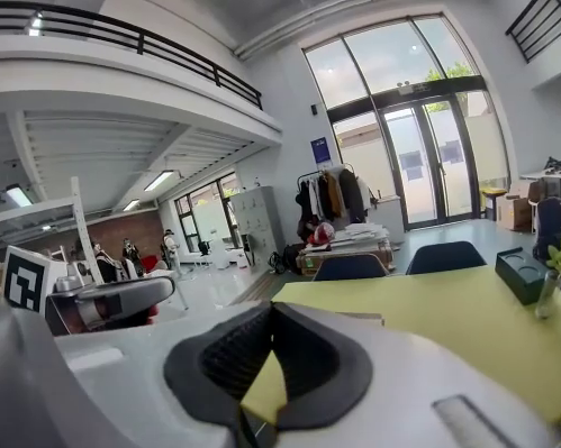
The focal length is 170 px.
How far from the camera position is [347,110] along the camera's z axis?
112.27 inches

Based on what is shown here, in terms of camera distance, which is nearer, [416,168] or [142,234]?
[416,168]

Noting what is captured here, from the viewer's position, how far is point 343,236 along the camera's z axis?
2.301 meters

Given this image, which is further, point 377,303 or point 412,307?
point 377,303

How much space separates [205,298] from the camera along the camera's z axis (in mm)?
2923

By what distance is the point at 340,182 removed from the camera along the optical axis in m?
2.816

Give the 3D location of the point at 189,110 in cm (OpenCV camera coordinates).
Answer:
(-94.6, -119.1, 143.0)

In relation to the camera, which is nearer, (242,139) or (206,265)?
(242,139)

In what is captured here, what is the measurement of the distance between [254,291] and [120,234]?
4896 mm

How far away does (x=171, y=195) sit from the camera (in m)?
4.915

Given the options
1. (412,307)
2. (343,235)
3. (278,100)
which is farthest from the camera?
(278,100)

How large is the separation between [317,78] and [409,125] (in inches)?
83.15

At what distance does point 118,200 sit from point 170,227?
1.965 m

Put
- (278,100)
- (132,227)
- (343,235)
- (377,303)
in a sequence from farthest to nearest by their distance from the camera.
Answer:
(132,227) > (278,100) > (343,235) > (377,303)

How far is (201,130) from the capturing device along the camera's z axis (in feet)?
7.650

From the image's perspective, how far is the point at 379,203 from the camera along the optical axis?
2.662m

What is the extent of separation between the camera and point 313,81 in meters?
2.746

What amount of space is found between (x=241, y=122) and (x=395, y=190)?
2.996m

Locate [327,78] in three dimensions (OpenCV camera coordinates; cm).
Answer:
(102.3, -305.1, 282.2)

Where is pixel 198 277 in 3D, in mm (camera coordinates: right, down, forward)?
(-2128, 1423, 4042)

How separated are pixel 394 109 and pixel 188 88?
3.435 metres

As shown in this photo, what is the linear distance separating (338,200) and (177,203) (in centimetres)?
504.4

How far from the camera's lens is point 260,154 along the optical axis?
3.566 m
